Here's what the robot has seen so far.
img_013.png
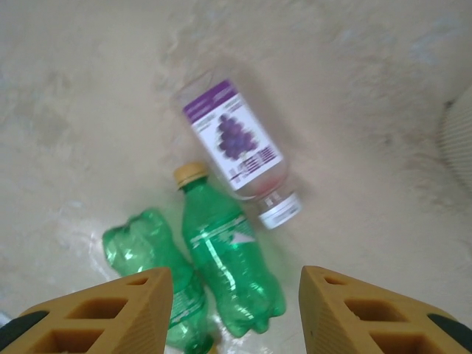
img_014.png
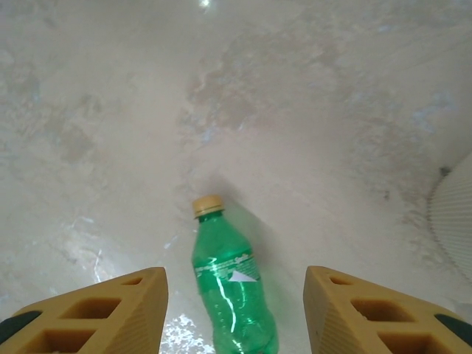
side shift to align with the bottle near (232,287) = Left by 0.4 centimeters
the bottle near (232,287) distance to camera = 26.1 centimeters
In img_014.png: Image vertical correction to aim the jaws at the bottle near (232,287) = Down
